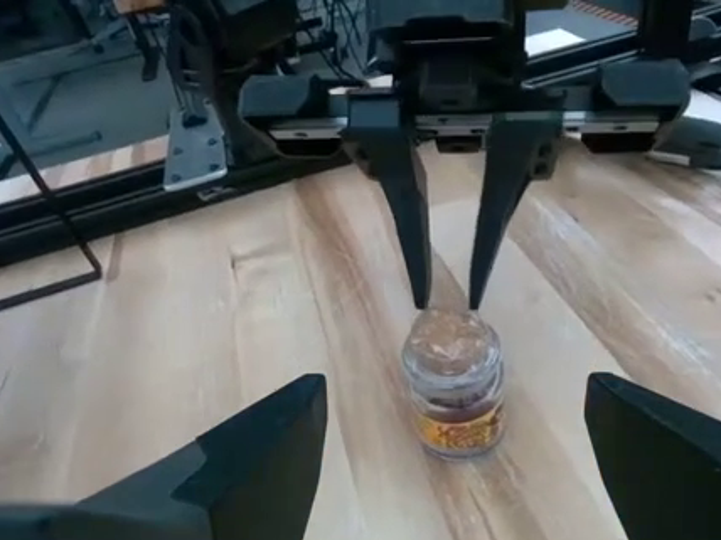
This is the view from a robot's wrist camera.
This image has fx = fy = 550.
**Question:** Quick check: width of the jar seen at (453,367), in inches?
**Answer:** 1.4 inches

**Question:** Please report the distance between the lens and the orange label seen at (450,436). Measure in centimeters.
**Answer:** 22.4 centimeters

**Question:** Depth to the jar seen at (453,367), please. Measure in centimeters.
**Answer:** 20.4 centimeters

